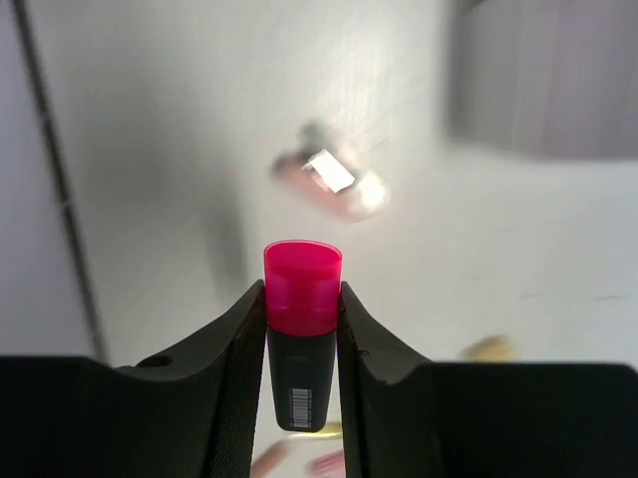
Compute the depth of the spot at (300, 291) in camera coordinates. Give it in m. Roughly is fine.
0.12 m or so.
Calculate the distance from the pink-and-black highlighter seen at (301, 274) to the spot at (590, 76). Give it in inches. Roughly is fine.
That's roughly 8 in.
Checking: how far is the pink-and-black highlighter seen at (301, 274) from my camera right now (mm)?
121 mm or so.
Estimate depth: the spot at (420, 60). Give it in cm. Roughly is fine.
It's roughly 25 cm from the lens.
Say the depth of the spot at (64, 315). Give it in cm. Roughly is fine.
I'd estimate 27 cm.
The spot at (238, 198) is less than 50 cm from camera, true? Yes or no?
Yes.
